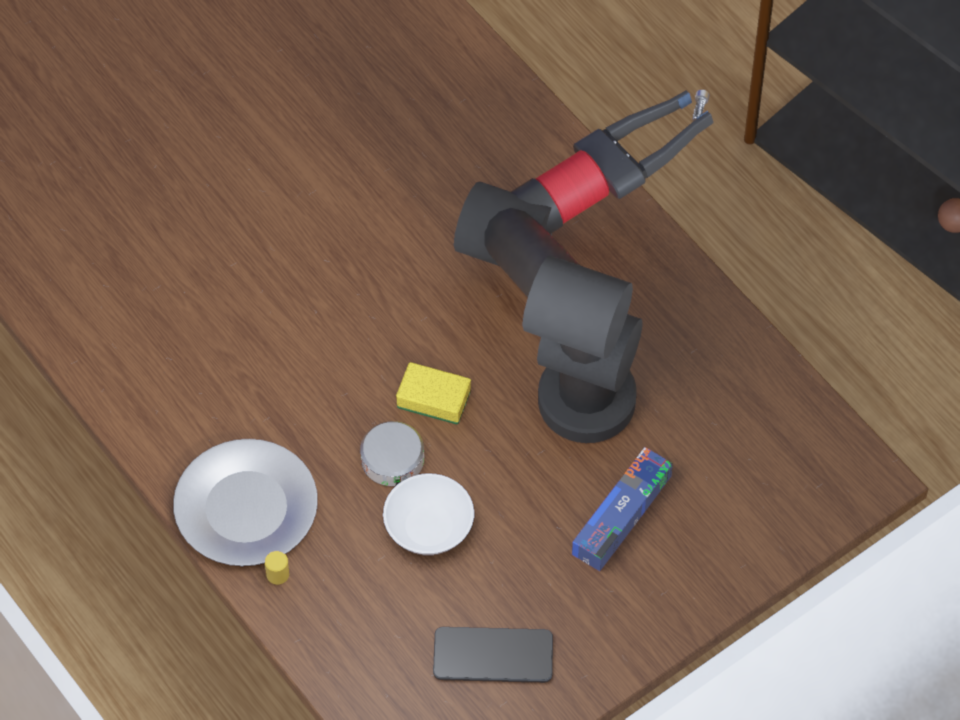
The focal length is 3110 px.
The distance from the camera to the box at pixel (622, 509) is 13 ft.
The camera's distance to the sponge at pixel (433, 393) comes out to 14 ft.
The camera is separated from the spot at pixel (223, 456) by 14 ft.
The cylinder at pixel (277, 567) has a depth from the camera of 13 ft.
From the lens, the spot at pixel (33, 89) is about 15 ft away.
